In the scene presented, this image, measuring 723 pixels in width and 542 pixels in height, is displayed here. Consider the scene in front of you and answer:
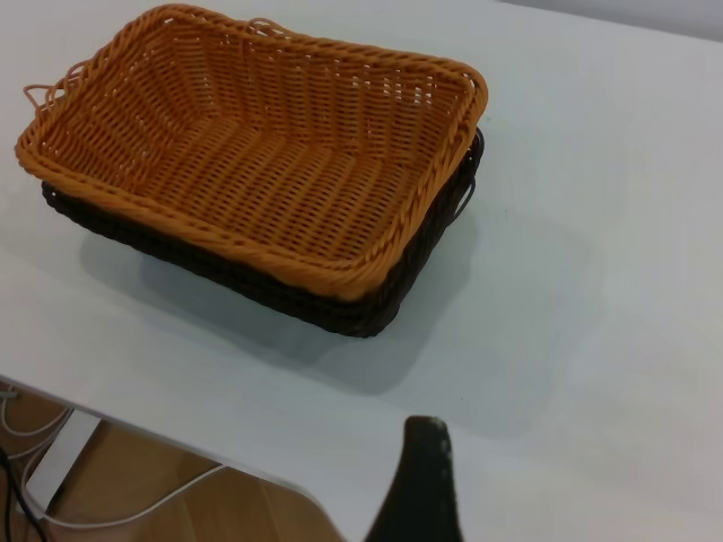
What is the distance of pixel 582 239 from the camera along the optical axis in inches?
22.88

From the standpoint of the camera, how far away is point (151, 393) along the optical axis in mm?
524

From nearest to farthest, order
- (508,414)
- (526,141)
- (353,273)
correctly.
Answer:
1. (353,273)
2. (508,414)
3. (526,141)

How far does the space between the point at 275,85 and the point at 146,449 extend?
104.0 cm

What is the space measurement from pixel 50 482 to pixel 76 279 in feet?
3.077

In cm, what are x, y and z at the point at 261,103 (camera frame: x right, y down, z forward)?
(-7.9, -14.7, 58.0)

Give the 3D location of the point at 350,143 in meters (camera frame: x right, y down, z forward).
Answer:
(-0.004, -0.109, 0.562)

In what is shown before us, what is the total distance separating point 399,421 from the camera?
49.9cm

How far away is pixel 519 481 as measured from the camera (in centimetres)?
47.0

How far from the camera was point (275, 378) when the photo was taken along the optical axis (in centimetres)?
52.5

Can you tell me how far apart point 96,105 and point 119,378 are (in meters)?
0.214

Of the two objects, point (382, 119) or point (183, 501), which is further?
point (183, 501)

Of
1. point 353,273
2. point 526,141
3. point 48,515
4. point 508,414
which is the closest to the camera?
point 353,273

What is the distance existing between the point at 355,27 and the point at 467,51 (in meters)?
0.128

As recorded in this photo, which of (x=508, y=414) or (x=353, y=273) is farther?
(x=508, y=414)

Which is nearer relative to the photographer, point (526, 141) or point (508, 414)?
point (508, 414)

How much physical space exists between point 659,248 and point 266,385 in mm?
339

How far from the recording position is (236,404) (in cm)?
51.4

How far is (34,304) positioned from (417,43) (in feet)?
1.515

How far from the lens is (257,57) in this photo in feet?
1.807

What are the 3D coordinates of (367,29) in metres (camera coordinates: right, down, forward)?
(0.014, -0.272, 0.758)

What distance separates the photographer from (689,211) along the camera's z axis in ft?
1.942

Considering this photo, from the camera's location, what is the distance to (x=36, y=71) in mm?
744
